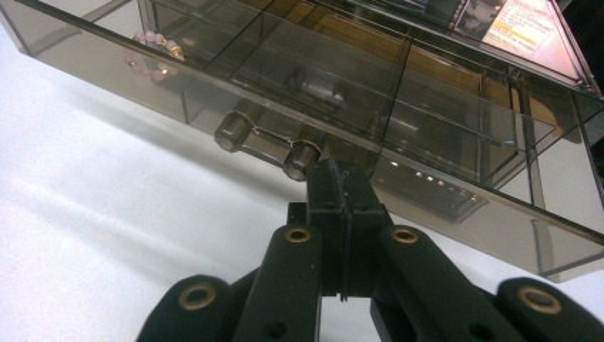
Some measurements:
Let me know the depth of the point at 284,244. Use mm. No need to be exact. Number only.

68

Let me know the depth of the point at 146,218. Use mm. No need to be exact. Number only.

165

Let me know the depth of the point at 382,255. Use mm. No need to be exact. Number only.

69

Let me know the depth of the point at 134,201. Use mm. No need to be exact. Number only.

170

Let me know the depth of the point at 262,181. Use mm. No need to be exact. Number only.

195

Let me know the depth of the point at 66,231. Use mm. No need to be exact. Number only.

153

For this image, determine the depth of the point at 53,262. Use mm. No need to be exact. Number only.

143

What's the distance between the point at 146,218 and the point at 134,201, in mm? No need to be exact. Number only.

13

